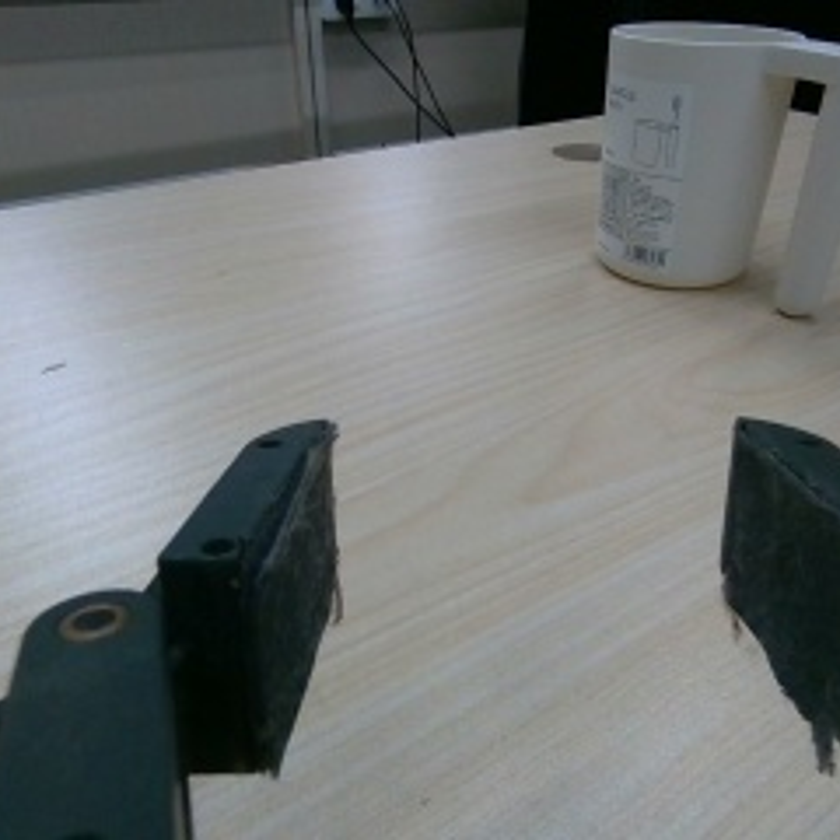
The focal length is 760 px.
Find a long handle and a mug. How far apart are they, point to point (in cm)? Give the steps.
Long handle: at (824, 180), depth: about 27.3 cm
Mug: at (684, 148), depth: about 28.9 cm
Difference in the image plane: about 4.9 cm
Depth difference = 28.9 - 27.3 = 1.6 cm
Distance = sqrt(difference in the image plane^2 + depth difference^2) = sqrt(4.9^2 + 1.6^2) = 5.2 cm
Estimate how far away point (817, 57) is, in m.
0.257
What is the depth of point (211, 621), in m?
0.069
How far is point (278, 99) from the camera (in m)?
1.464
